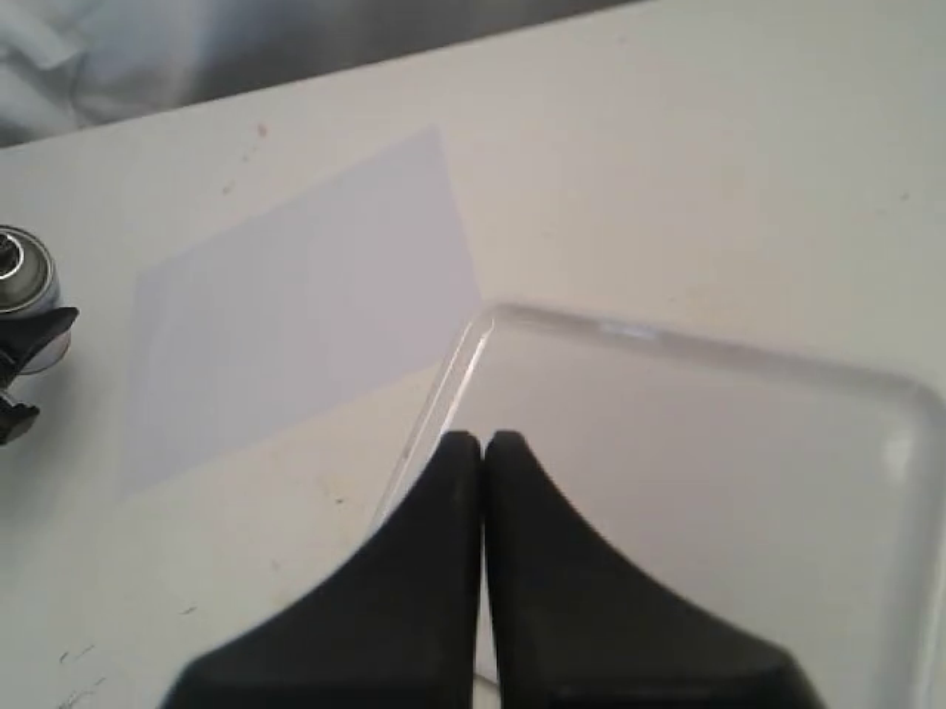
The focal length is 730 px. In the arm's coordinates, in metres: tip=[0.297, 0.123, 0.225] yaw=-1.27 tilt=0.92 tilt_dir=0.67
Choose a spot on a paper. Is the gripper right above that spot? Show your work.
Paper: at (340, 291)
Where the gripper would land: (701, 641)
Offset right in the image ≈ -0.213 m
Offset up in the image ≈ 0.225 m
Image right, in the arm's axes = (cos(yaw), sin(yaw)) = (cos(-1.27), sin(-1.27)) = (0.296, -0.955)
Image up, in the arm's axes = (-sin(yaw), cos(yaw)) = (0.955, 0.296)
Move = offset right · image right + offset up · image up = -0.213 · (0.296, -0.955) + 0.225 · (0.955, 0.296) = (0.152, 0.270) m
Goal = tip + move = (0.297, 0.123) + (0.152, 0.270) = (0.449, 0.393) m
Length of the move = √(0.152² + 0.270²) = 0.310 m
Lined up (within 0.02 m)? 0.310 ≥ 0.02, so no
